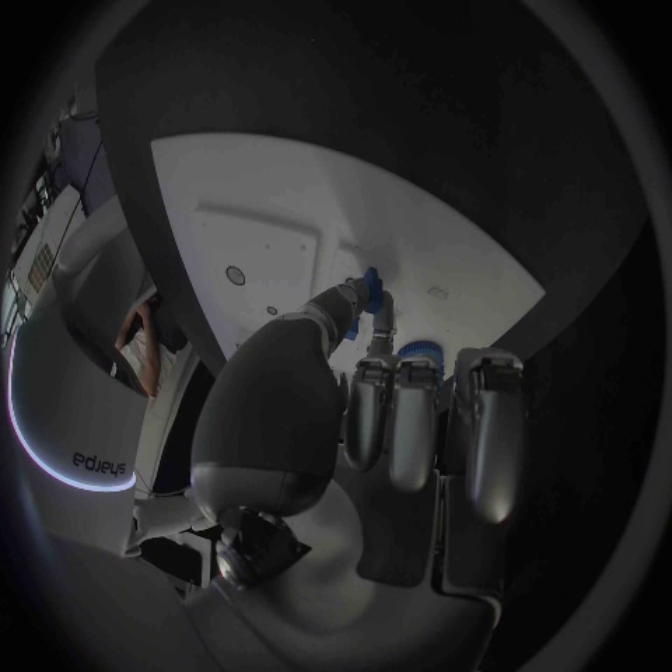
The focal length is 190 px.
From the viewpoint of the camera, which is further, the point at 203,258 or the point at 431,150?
the point at 203,258

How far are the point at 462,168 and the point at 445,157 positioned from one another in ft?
0.046

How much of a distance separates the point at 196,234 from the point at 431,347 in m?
0.266

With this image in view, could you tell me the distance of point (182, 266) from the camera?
18.8cm

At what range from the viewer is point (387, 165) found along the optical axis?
10.4 centimetres

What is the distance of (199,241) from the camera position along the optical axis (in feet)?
0.482

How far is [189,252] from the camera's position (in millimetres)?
163

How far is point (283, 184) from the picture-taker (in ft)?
0.379

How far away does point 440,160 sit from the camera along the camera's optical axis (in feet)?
0.305

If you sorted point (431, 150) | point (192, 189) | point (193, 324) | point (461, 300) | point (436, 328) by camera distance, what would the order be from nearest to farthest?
point (431, 150), point (192, 189), point (461, 300), point (436, 328), point (193, 324)

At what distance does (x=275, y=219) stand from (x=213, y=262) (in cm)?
8.2

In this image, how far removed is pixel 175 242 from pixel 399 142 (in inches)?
9.35

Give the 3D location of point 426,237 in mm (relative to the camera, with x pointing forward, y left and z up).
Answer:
(128, -67, 60)

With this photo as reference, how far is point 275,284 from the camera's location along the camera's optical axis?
0.173 meters

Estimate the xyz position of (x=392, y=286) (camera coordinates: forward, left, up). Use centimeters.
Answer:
(16.5, -4.9, 3.6)

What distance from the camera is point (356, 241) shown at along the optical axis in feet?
0.463

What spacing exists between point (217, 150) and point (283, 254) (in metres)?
0.086

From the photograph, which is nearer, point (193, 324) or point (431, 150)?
point (431, 150)

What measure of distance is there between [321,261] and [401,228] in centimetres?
7.0

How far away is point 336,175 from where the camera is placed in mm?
109

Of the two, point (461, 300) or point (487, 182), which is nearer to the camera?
point (487, 182)

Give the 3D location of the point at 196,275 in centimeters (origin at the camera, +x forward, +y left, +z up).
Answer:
(18.7, 17.1, 5.9)

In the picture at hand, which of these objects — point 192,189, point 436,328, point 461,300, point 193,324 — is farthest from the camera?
point 193,324
